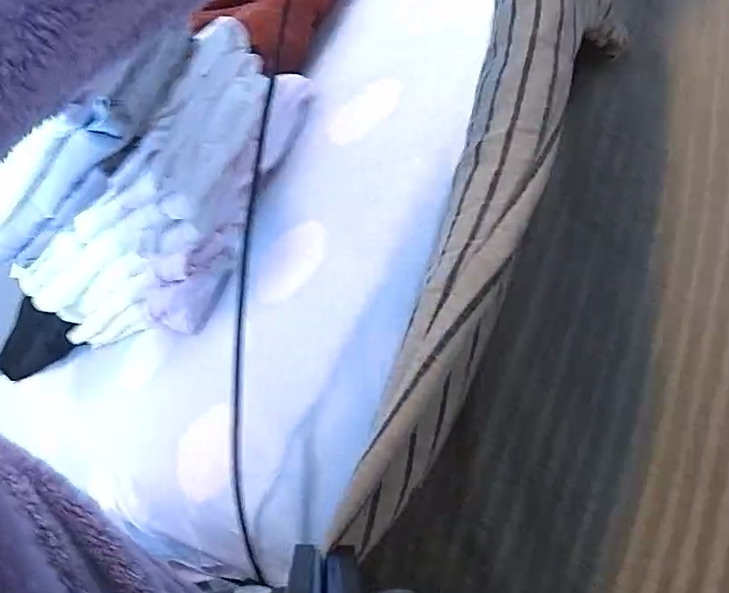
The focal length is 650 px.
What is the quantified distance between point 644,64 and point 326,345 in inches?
9.70

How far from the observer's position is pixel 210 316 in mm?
509

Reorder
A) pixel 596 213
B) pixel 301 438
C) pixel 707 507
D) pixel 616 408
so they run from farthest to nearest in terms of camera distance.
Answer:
pixel 301 438 > pixel 596 213 > pixel 616 408 > pixel 707 507

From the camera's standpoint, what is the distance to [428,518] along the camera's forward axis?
0.877 ft

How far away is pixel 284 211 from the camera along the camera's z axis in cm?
51.8

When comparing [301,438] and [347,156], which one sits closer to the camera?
[301,438]

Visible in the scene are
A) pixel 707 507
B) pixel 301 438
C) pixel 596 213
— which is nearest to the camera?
pixel 707 507

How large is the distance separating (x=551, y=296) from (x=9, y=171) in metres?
0.380

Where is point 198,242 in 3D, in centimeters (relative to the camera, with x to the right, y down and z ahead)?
(-12.2, -4.2, 47.8)

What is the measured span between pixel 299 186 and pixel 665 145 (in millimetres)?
302

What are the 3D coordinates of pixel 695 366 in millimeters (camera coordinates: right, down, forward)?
(127, 23, 229)

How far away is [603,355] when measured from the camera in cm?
25.8

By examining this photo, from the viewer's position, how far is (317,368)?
0.382m

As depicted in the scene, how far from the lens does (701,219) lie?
260mm

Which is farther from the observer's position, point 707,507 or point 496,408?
point 496,408

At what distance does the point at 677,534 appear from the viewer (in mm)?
199

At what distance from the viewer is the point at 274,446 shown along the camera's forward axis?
371 mm

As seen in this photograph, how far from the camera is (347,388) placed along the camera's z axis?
1.169 feet

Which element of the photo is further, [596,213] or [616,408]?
[596,213]

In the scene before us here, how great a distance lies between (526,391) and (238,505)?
0.185 meters

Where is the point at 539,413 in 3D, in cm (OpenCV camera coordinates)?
(7.3, 4.7, 26.3)

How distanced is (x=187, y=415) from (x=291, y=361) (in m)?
0.103

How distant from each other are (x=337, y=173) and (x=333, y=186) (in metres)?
0.015
